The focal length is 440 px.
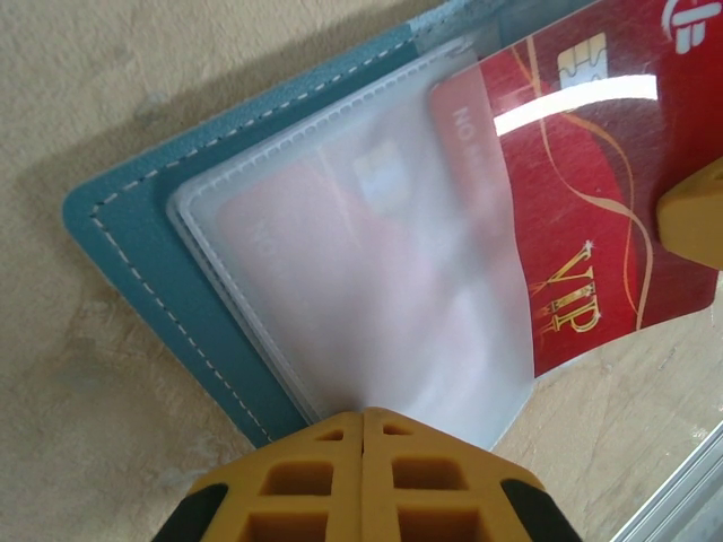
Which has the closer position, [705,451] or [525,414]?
[525,414]

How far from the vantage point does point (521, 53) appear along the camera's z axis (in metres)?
0.07

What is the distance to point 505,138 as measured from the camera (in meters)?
0.08

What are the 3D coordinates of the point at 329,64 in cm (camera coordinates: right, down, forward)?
(-0.4, -3.1, 6.6)

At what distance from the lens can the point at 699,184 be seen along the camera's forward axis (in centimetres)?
8.7

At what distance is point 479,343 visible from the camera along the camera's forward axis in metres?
0.10

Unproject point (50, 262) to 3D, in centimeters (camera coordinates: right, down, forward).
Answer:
(-4.5, -0.1, 6.4)

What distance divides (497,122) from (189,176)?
0.172 feet

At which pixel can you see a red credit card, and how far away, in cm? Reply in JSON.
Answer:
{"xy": [588, 169], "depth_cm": 8.7}

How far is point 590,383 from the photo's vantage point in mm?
150

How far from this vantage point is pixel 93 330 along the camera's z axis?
0.229 feet

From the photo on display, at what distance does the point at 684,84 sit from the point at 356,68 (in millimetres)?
61

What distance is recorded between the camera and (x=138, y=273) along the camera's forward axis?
64 millimetres

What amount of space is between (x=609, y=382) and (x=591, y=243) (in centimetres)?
8.5

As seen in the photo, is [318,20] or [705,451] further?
[705,451]

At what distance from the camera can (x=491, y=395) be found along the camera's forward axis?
111mm

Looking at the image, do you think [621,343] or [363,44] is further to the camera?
[621,343]

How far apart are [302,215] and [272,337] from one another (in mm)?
22
